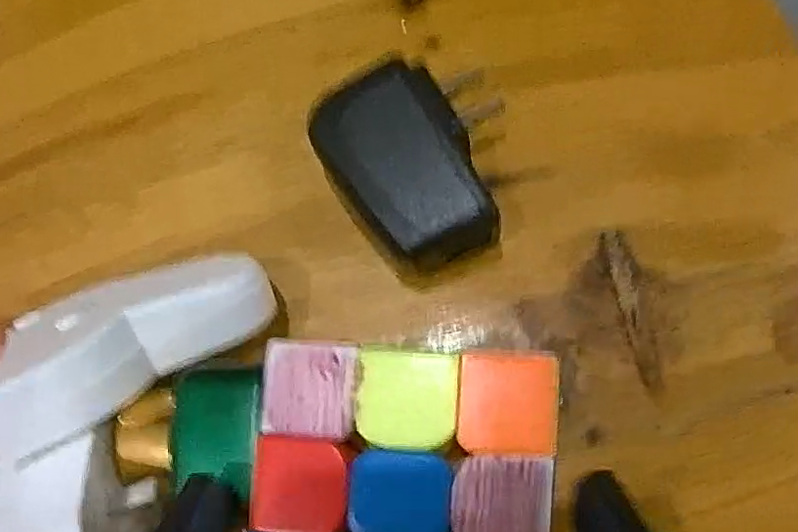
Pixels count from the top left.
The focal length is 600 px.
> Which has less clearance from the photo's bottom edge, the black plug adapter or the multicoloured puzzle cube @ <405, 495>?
the multicoloured puzzle cube
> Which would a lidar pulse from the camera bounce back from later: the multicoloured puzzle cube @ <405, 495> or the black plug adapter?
the black plug adapter
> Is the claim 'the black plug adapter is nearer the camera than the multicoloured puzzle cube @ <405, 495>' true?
no
